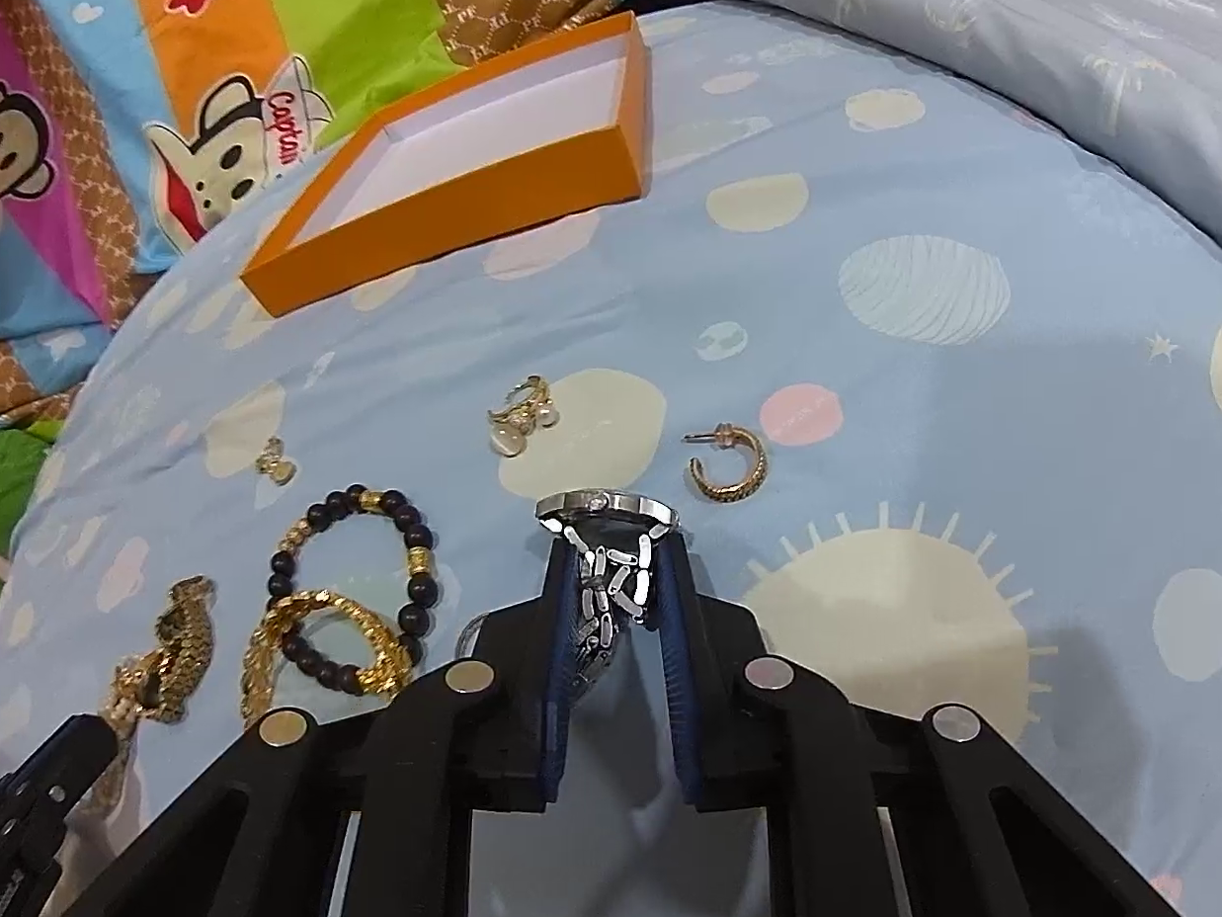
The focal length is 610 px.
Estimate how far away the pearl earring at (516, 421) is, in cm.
17.0
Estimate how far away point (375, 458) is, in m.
0.186
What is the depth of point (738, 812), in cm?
9.3
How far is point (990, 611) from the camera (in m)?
0.099
